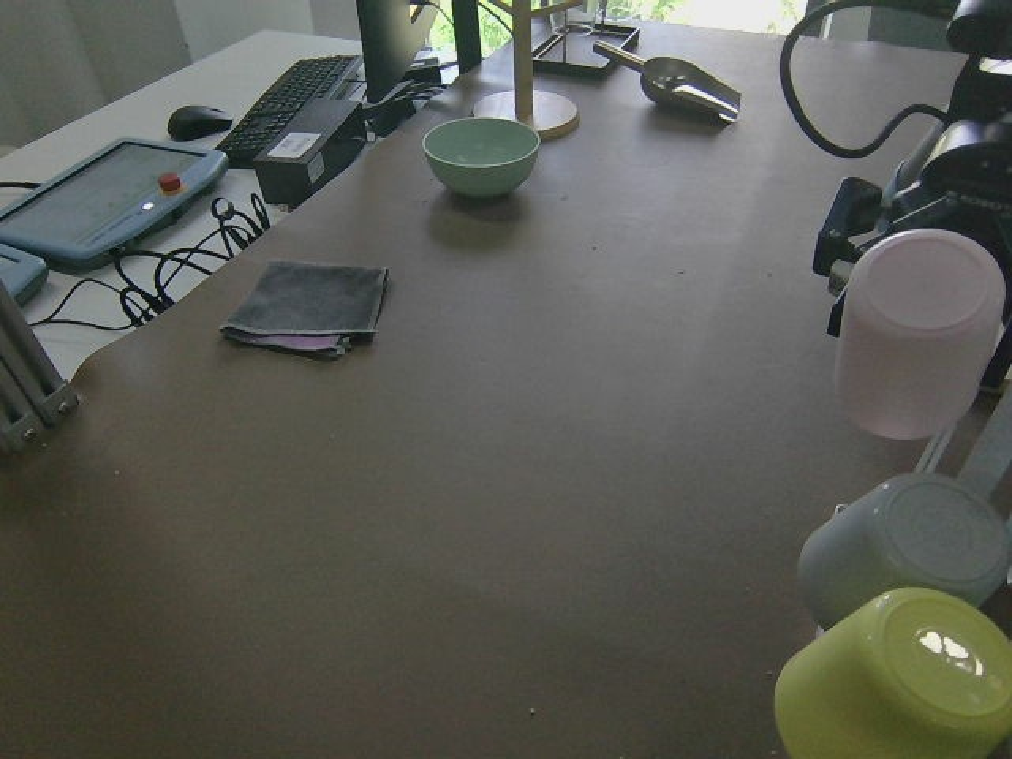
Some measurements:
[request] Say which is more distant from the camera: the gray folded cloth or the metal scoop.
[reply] The metal scoop.
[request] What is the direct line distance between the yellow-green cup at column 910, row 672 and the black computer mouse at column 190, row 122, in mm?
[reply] 1303 millimeters.
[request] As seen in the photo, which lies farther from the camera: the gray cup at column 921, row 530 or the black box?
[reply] The black box.
